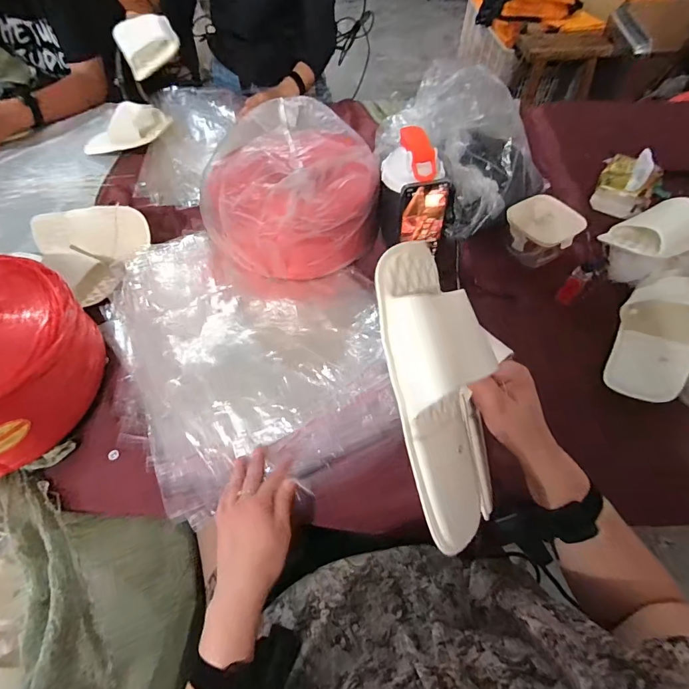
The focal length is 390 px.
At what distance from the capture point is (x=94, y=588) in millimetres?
486

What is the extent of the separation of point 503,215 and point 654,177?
1.330 feet

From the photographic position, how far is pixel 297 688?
40.6 cm

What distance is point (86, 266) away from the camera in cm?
68.7

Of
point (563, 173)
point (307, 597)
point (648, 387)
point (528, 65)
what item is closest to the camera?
point (307, 597)

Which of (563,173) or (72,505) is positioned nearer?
(72,505)

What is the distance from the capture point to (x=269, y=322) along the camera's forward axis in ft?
1.947

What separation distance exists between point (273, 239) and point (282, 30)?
2.991ft

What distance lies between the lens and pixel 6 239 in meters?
0.768

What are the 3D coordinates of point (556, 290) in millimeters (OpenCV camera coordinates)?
(361, -92, 669)

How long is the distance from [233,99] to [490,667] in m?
1.239

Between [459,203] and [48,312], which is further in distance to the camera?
[459,203]

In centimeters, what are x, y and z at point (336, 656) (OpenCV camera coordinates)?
(-0.8, 32.4, 40.8)

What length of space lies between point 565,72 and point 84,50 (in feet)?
7.849

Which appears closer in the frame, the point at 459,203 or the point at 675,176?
the point at 459,203

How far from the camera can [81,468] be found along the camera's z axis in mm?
532

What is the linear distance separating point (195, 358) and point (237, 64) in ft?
3.533

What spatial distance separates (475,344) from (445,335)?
0.048m

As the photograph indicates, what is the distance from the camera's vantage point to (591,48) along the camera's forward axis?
1.942m

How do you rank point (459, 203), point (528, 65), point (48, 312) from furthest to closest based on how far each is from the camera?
1. point (528, 65)
2. point (459, 203)
3. point (48, 312)

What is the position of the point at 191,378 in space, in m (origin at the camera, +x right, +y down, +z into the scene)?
(-0.212, 0.047, 0.544)

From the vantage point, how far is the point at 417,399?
321mm

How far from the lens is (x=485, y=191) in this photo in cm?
71.3
